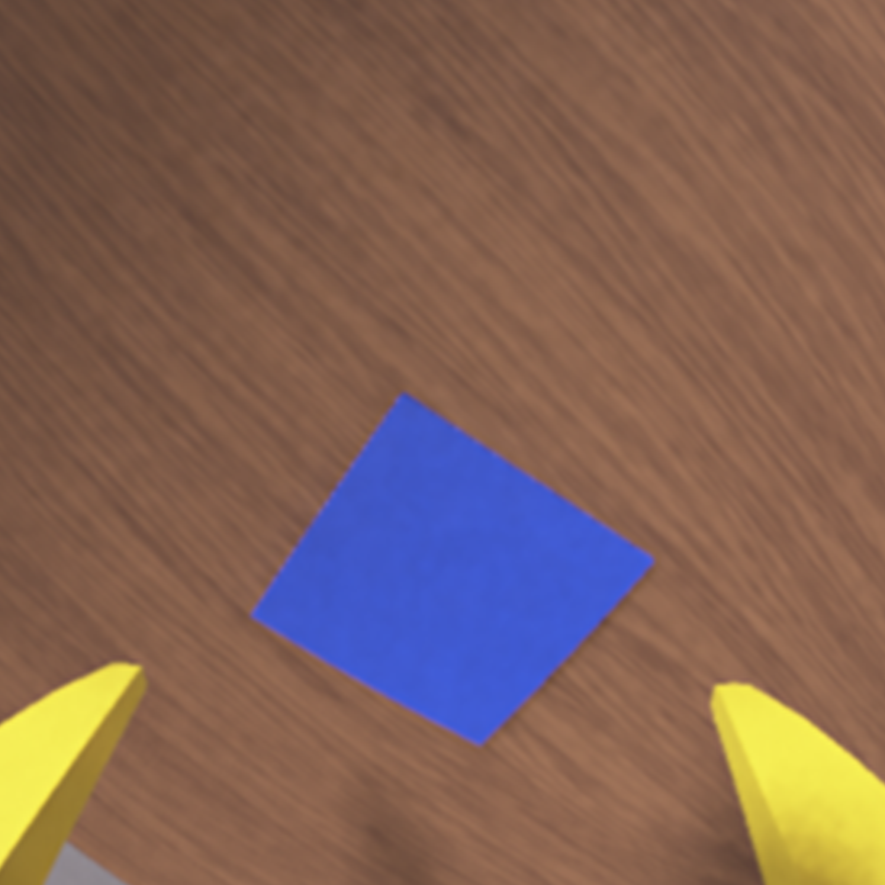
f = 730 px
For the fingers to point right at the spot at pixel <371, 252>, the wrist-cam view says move up.
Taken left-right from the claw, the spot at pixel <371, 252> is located fifteen millimetres to the left.
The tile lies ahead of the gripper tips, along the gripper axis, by sixty millimetres.
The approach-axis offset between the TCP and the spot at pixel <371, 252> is sixty-four millimetres.
